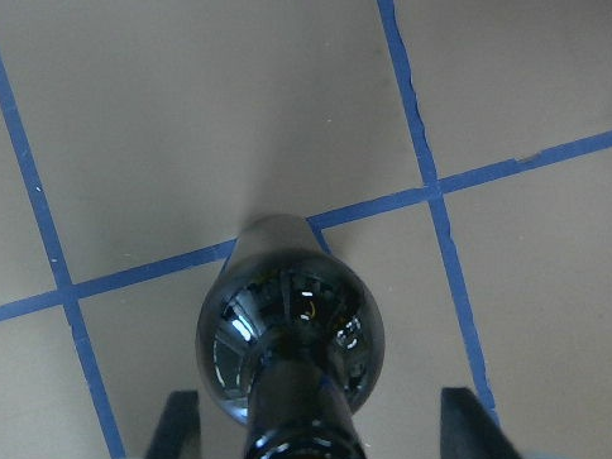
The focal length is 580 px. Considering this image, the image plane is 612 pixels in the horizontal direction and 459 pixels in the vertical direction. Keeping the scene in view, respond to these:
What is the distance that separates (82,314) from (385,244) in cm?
19.9

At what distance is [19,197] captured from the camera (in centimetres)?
36.2

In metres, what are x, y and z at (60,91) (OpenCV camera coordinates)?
(-0.153, -0.086, 0.354)

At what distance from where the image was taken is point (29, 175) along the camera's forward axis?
36.0 centimetres

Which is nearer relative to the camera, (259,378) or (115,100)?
(259,378)

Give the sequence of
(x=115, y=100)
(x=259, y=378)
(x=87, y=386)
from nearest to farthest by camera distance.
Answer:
(x=259, y=378), (x=115, y=100), (x=87, y=386)

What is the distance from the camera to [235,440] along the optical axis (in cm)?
38.9

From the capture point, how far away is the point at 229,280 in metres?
0.220

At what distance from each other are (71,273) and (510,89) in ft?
0.985

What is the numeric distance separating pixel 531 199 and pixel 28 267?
0.323m

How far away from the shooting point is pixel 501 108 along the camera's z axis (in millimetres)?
366

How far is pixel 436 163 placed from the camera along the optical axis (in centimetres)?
36.9

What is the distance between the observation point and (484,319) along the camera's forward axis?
38.4 centimetres

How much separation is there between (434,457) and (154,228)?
0.236 m

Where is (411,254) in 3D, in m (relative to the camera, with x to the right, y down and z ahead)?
(0.067, 0.016, 0.377)

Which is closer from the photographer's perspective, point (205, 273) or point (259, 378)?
point (259, 378)

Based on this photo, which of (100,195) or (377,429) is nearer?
(100,195)

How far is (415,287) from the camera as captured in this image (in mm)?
380

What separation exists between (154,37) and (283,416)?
0.924ft

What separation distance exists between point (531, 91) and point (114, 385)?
325mm

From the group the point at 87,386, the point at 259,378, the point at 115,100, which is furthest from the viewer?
the point at 87,386

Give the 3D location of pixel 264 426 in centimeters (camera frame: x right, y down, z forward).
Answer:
(-1.0, 4.6, 13.8)

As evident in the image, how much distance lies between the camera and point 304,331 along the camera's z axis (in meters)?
0.198
